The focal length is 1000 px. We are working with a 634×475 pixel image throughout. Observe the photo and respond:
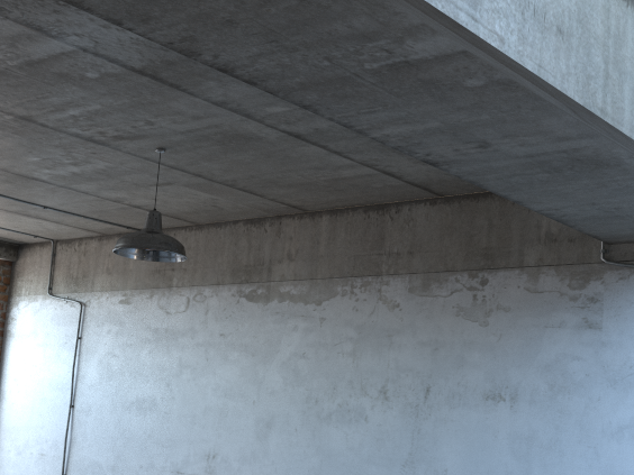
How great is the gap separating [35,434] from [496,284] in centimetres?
572

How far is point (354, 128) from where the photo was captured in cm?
465

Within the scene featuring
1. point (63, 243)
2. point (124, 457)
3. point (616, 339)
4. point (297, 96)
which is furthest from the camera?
point (63, 243)

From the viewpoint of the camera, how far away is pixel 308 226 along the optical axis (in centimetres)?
861

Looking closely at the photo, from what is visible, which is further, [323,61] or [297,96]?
[297,96]

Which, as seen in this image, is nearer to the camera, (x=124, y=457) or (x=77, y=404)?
(x=124, y=457)

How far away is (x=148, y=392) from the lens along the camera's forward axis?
376 inches

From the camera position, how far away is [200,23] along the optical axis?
3.60 meters

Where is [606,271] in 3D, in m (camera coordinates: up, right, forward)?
(-0.23, 1.97, 6.69)

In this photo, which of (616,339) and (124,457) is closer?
(616,339)

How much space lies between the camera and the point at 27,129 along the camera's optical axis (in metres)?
6.86

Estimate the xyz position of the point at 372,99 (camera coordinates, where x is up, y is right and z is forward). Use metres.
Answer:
(0.58, 0.24, 4.23)

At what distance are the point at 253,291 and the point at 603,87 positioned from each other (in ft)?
16.8

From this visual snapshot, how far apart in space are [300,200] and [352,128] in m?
3.61

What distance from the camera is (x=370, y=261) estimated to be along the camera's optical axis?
8080mm

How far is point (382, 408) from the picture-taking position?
7.70 meters

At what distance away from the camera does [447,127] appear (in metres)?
4.51

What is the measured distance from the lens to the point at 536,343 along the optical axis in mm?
6927

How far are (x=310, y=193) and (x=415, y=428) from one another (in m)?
2.03

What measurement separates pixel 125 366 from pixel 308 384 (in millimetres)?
2422

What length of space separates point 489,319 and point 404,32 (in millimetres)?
4055

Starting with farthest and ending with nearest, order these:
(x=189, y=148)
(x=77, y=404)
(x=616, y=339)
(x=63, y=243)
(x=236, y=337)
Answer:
(x=63, y=243) → (x=77, y=404) → (x=236, y=337) → (x=189, y=148) → (x=616, y=339)

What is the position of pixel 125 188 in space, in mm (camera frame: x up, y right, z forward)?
(399, -1562, 8322)
